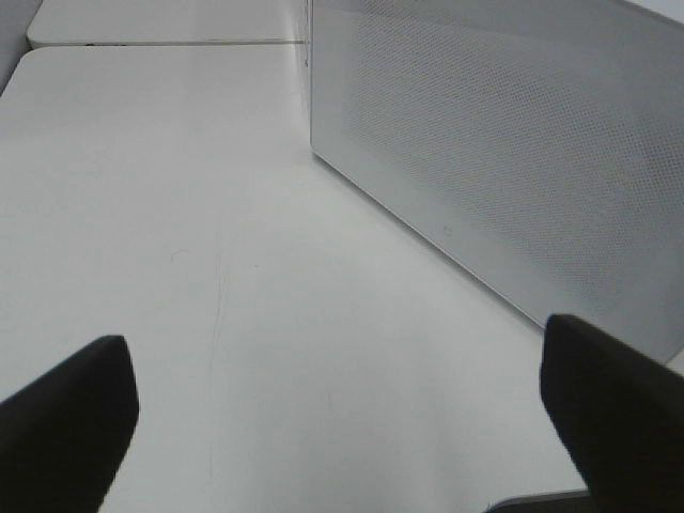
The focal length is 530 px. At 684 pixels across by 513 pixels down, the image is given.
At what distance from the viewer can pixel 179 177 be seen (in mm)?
514

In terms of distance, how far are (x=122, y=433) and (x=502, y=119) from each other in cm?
29.5

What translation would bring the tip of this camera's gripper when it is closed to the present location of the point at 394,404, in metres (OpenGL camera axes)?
(0.039, -0.088, -0.250)

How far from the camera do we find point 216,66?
647mm

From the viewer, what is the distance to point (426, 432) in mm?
359

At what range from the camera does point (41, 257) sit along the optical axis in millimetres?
443

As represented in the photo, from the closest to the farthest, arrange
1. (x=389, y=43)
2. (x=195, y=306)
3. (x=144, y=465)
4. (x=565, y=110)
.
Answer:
(x=565, y=110) < (x=144, y=465) < (x=389, y=43) < (x=195, y=306)

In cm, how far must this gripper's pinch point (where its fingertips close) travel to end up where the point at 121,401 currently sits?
4.7

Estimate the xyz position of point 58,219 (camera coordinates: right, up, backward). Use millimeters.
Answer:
(-250, 12, -472)

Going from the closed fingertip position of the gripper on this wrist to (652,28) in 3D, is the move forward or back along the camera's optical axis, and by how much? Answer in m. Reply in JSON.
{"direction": "forward", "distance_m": 0.129}

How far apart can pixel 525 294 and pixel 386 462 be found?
0.16 m

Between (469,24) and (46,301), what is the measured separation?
0.37 meters

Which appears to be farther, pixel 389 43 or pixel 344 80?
pixel 344 80

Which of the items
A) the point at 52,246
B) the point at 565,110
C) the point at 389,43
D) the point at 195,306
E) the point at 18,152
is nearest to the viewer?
the point at 565,110

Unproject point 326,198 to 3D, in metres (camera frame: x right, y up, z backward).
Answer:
(-0.013, 0.034, -0.504)

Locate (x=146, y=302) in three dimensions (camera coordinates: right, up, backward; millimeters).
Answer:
(-152, -55, -417)

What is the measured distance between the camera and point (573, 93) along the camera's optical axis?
11.62 inches

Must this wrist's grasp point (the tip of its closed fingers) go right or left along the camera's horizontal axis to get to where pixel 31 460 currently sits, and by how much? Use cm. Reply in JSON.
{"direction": "left", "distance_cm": 4.8}

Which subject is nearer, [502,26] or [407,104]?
[502,26]

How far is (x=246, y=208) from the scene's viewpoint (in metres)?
0.49

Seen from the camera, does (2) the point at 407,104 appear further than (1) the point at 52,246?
No

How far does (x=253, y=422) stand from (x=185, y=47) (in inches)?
19.63

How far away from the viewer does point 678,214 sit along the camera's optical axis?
0.28 meters

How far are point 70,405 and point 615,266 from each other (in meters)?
0.32

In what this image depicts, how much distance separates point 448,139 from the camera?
0.38 metres

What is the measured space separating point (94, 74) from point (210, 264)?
0.33m

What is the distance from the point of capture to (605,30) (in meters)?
0.27
